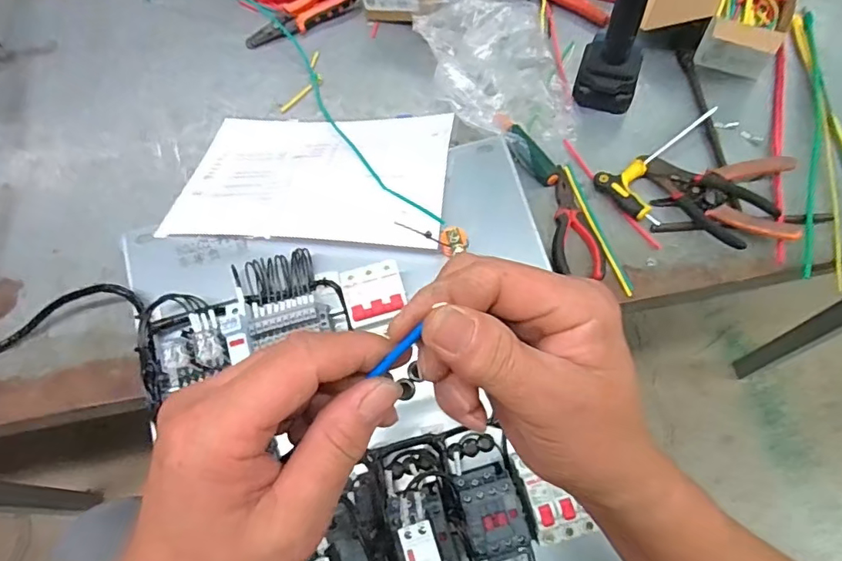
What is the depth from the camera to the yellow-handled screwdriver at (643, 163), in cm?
61.2
